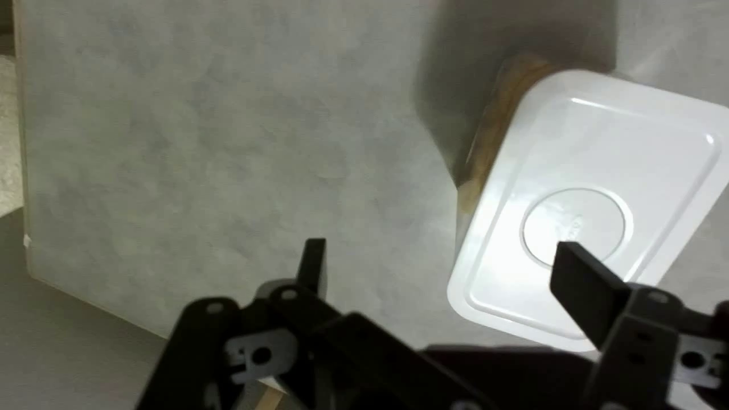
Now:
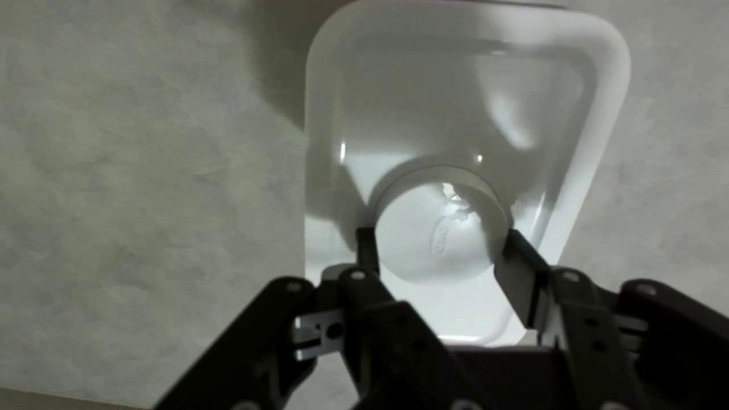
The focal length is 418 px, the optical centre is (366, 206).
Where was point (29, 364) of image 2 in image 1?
[130, 295]
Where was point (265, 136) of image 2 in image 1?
[384, 160]
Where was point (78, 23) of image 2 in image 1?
[274, 48]
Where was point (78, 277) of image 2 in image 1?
[197, 234]
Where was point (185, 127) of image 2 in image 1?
[325, 140]
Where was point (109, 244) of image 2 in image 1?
[231, 214]
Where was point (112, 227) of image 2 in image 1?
[239, 202]
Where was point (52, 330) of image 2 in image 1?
[159, 271]
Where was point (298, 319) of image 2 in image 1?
on the gripper
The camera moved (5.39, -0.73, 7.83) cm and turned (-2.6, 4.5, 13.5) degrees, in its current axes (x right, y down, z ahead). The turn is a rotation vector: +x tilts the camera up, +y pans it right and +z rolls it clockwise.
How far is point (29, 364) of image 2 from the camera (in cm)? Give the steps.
Match in image 1: (130, 295)
Lens distortion: small
Corrected for the turn = (130, 295) rotated by (2.6, -4.5, -13.5) degrees = (115, 337)
Parallax in x = 115 - 29 = 86 px
Pixels from centre = 115 - 366 = -251 px
Depth = (focal length * move right - pixels from centre * move ahead) / parallax = (418 * 5.39 - (-251) * 7.83) / 86 = (2253.02 - (-1965.33)) / 86 = 4218.35 / 86 = 49.1 cm
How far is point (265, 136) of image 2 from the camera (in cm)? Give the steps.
Match in image 1: (384, 160)
Lens distortion: small
Corrected for the turn = (384, 160) rotated by (2.6, -4.5, -13.5) degrees = (338, 142)
Parallax in x = 338 - 265 = 73 px
Pixels from centre = 338 - 366 = -28 px
Depth = (focal length * move right - pixels from centre * move ahead) / parallax = (418 * 5.39 - (-28) * 7.83) / 73 = (2253.02 - (-219.24)) / 73 = 2472.26 / 73 = 33.9 cm
